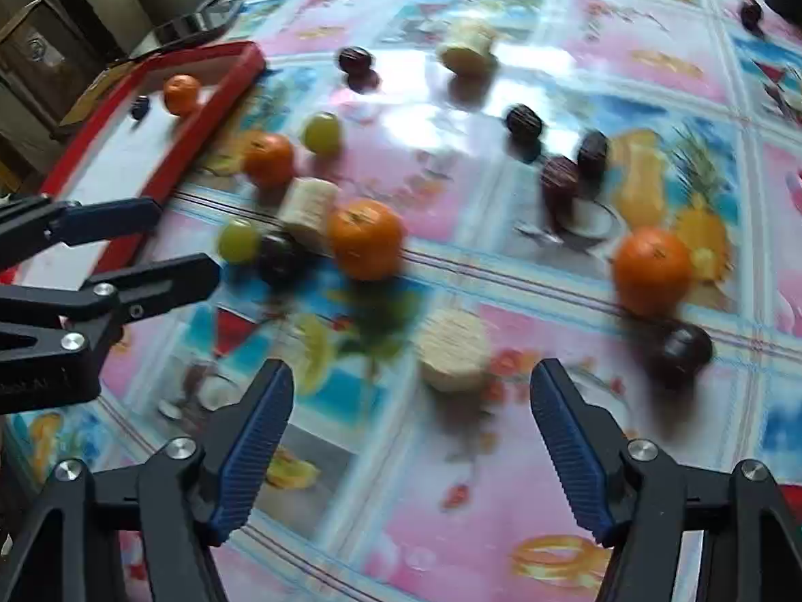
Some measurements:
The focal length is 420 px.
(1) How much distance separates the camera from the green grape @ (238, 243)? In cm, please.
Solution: 20.8 centimetres.
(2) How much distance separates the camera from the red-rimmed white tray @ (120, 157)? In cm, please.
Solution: 31.9 centimetres.
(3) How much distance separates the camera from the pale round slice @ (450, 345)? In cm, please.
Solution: 15.4 centimetres.
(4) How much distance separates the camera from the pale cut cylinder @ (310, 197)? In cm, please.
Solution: 20.1 centimetres.
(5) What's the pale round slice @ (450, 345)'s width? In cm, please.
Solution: 2.6 centimetres.
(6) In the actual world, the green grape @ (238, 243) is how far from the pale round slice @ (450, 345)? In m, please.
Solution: 0.125 metres.
